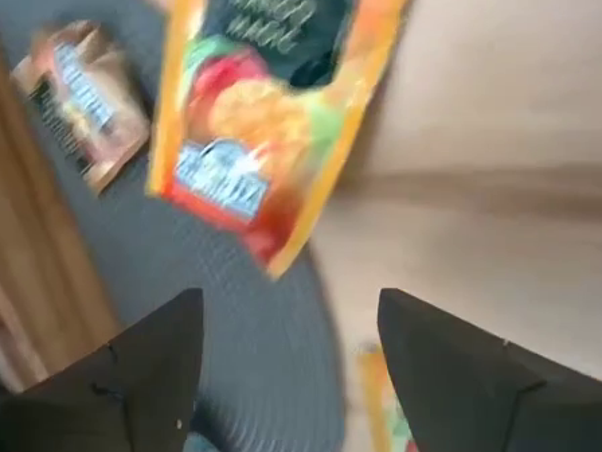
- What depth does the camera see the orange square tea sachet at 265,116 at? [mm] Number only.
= 115
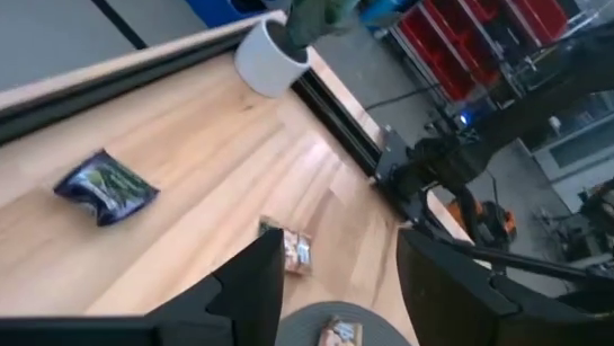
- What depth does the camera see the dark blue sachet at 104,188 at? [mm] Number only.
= 305
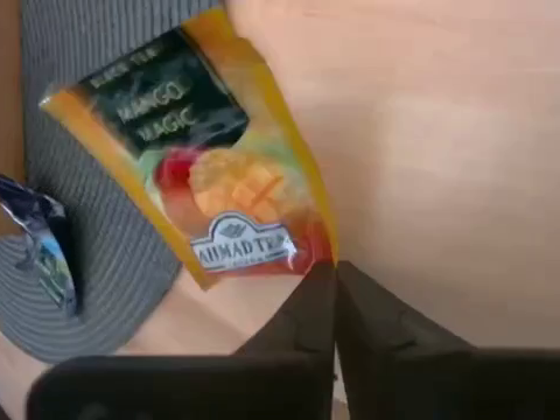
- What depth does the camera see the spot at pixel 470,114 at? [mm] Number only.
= 84
